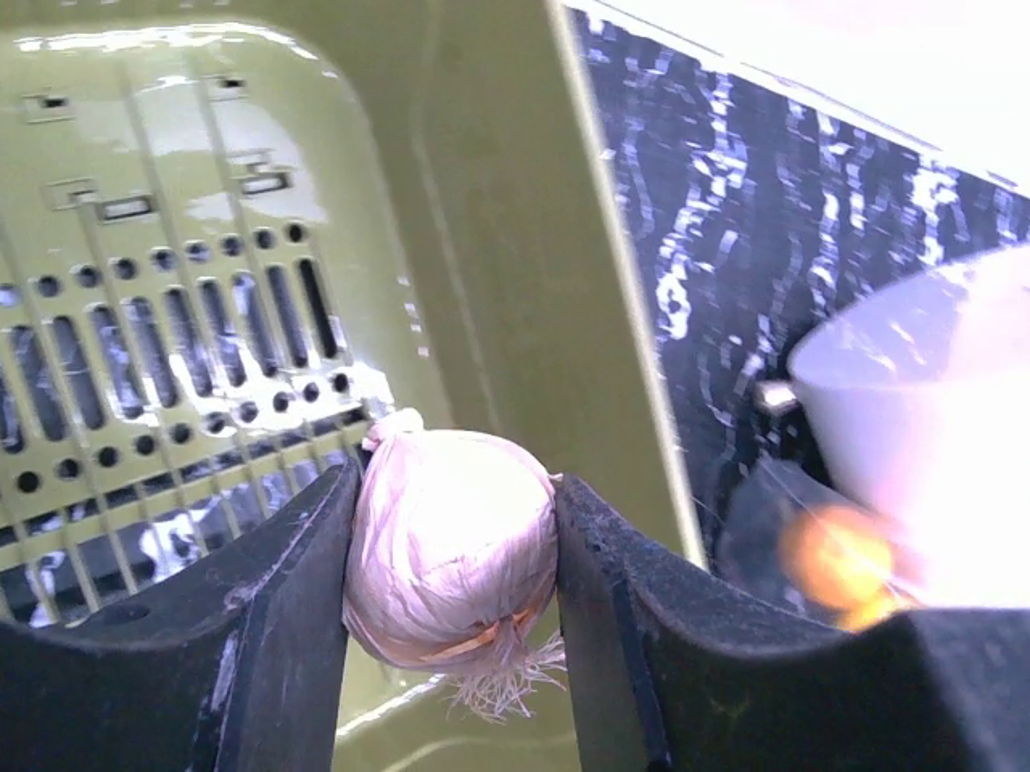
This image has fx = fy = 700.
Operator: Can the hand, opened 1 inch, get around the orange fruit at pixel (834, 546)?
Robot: no
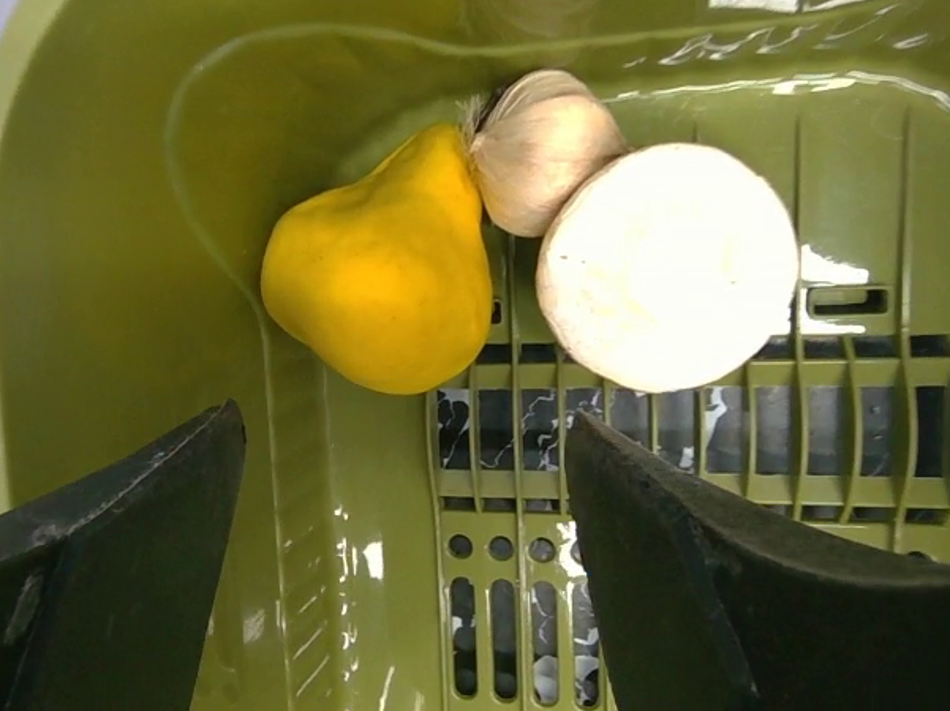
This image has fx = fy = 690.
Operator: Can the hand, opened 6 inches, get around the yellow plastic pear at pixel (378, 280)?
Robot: yes
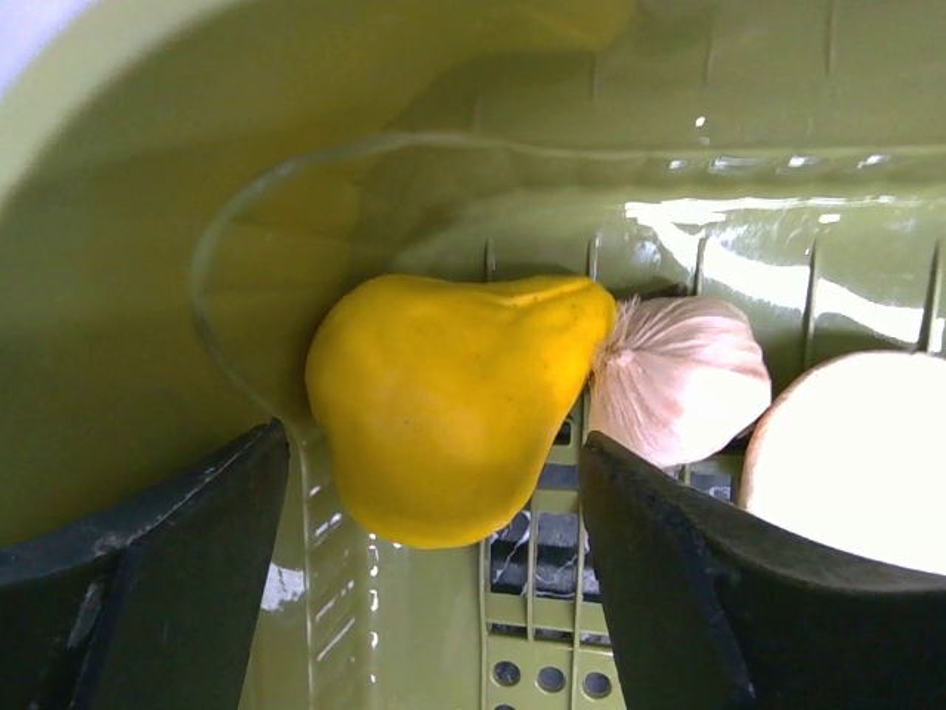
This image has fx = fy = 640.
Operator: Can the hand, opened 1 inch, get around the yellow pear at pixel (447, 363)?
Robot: no
